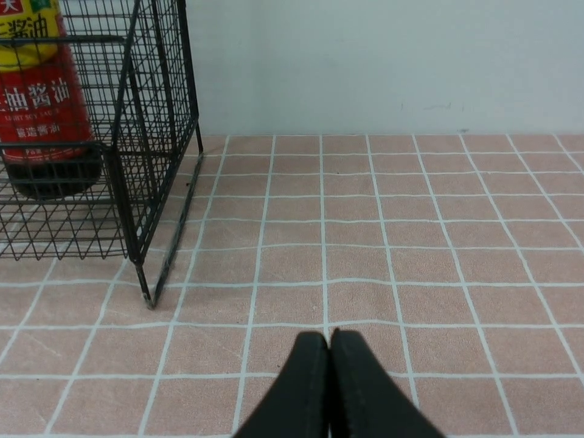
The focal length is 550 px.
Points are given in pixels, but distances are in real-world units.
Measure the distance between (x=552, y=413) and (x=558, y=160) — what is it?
312 millimetres

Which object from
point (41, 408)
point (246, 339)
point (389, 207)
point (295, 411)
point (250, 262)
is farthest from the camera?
point (389, 207)

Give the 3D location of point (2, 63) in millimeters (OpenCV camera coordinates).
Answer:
(-181, -97, 356)

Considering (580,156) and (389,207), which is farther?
(580,156)

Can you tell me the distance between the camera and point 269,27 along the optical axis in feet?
1.765

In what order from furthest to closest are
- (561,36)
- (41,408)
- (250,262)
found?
(561,36)
(250,262)
(41,408)

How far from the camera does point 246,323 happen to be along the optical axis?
37.2cm

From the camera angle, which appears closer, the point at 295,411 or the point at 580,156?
the point at 295,411

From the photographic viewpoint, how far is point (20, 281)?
16.53 inches

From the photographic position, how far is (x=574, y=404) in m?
0.305

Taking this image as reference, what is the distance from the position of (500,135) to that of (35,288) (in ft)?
1.539

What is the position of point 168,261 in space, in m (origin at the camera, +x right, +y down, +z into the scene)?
(-0.095, 0.033, 0.428)

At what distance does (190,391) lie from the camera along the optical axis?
1.074 ft

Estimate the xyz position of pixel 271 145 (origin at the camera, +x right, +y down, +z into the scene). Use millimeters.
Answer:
(-22, -78, 588)

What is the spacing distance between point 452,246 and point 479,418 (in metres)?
0.159

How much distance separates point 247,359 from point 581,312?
0.224 m

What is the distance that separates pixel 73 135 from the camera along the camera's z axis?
1.323ft

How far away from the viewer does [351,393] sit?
0.087 m

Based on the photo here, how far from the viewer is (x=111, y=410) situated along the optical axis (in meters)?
0.319

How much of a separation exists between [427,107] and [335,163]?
121mm

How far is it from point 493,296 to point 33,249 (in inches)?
13.96

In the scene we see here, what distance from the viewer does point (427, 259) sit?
0.419 m

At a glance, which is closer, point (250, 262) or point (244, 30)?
point (250, 262)
